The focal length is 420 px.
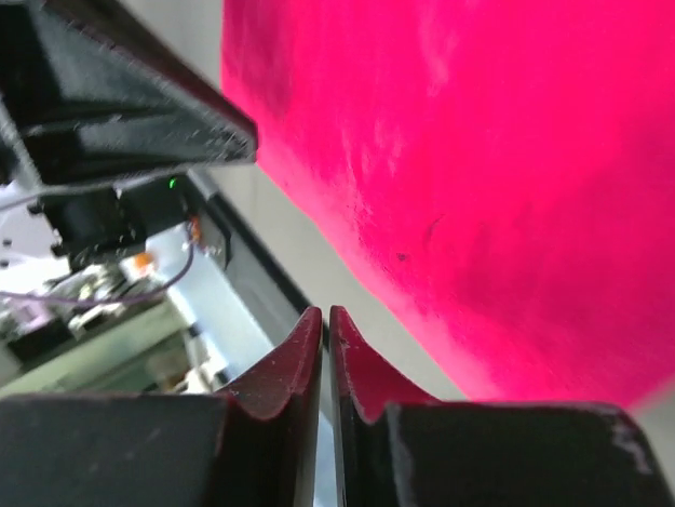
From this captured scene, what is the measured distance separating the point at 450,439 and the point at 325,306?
32.2 centimetres

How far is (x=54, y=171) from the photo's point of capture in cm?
15.6

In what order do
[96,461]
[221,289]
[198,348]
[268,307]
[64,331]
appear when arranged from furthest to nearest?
[64,331], [198,348], [221,289], [268,307], [96,461]

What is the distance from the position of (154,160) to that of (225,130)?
3.1 centimetres

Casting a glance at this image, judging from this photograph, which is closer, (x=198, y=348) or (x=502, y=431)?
(x=502, y=431)

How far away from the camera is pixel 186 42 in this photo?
33.3 centimetres

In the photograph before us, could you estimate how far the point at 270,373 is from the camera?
0.286 feet

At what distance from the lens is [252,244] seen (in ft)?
1.413

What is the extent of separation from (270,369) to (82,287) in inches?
142.93

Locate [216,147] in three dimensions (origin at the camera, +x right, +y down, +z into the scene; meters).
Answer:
(-0.048, -0.042, 0.169)

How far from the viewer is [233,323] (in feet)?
2.018

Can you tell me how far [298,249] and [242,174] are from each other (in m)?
0.084

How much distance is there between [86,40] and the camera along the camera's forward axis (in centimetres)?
13.5

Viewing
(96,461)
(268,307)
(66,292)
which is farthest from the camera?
(66,292)

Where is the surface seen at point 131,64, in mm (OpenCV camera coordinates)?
(-70, -64, 142)

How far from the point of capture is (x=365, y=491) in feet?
0.176

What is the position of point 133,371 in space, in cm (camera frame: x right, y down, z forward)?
(-248.4, 143.1, 508.8)

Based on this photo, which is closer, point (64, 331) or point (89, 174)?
point (89, 174)

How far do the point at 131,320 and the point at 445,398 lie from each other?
18.079 feet

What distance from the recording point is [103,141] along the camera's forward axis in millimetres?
162

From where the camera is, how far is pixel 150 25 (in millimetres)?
376

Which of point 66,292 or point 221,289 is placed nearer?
point 221,289

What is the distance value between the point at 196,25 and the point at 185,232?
330 mm
